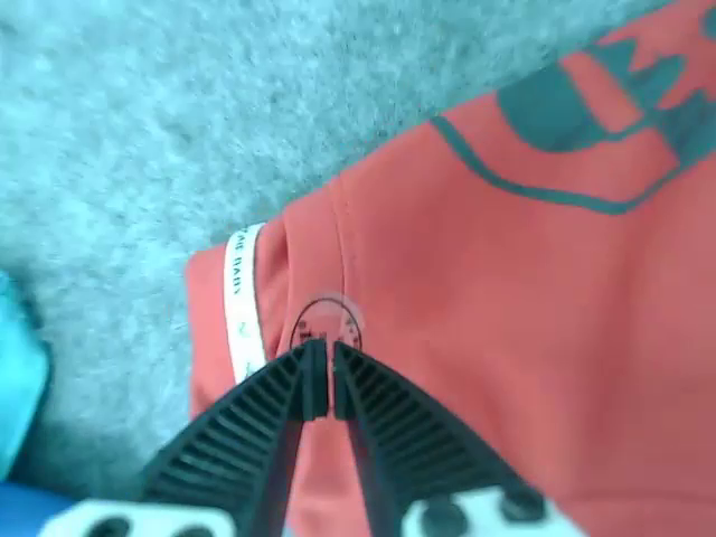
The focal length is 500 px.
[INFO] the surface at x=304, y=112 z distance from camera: 17.3 centimetres
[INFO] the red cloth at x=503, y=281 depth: 15.6 centimetres
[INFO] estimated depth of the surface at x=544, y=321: 15.5 centimetres
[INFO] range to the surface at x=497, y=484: 8.0 centimetres
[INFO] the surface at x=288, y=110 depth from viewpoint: 17.4 centimetres
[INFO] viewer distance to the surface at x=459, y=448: 9.0 centimetres
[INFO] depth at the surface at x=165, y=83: 17.9 centimetres
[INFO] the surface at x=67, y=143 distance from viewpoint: 18.5 centimetres
